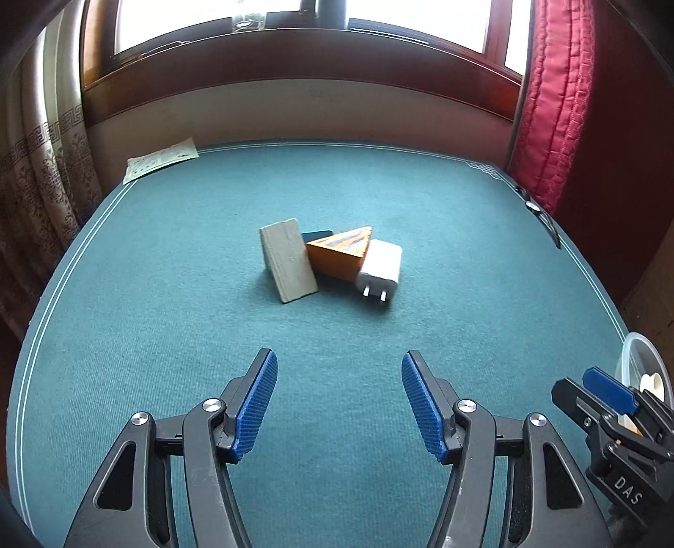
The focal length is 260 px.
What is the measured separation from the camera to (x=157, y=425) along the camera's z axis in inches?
2.43

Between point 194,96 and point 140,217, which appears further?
point 194,96

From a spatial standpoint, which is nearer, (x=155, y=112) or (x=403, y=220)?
(x=403, y=220)

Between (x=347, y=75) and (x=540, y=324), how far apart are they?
1.687 feet

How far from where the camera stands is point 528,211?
35.8 centimetres

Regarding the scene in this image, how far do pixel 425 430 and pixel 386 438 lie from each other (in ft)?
0.225

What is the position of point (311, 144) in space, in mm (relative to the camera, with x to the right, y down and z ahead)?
(-46, -232, 424)

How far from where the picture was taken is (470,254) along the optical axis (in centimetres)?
25.4

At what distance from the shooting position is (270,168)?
0.345 meters

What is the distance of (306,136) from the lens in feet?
1.558

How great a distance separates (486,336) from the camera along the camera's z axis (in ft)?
0.602

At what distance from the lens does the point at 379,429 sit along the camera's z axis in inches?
5.23

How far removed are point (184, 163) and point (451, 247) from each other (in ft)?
1.374

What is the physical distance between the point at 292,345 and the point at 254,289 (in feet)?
0.192

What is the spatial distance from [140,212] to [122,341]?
0.634ft

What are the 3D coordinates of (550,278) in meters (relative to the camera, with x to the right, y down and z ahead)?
(0.265, 0.002, 0.244)

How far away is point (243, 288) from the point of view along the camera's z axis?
19.7 centimetres

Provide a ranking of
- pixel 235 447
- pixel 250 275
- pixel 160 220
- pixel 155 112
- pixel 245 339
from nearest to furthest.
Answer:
pixel 235 447, pixel 245 339, pixel 250 275, pixel 160 220, pixel 155 112

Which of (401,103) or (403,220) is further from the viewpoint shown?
(401,103)

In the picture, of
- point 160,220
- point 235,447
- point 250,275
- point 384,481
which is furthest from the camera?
point 160,220

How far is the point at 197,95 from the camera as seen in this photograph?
0.375 meters

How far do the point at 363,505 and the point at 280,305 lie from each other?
147 millimetres

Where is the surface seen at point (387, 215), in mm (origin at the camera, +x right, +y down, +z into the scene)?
(56, -65, 284)
